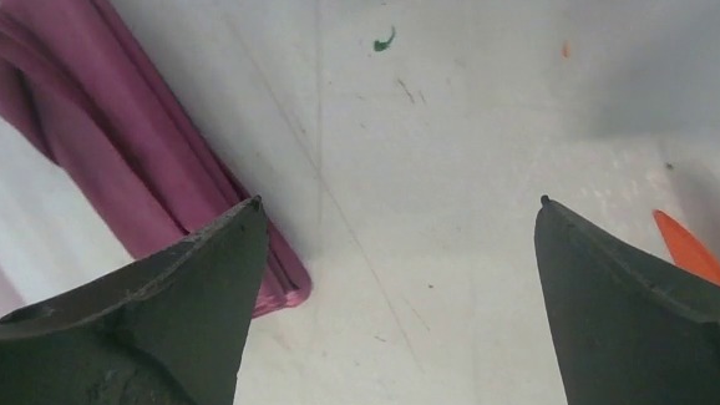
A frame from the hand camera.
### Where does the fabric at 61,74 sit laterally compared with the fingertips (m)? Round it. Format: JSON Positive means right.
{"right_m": -0.19}

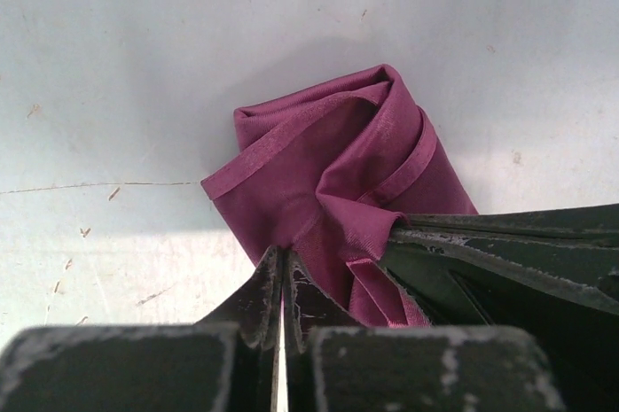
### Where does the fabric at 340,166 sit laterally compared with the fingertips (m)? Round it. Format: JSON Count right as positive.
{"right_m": 0.02}

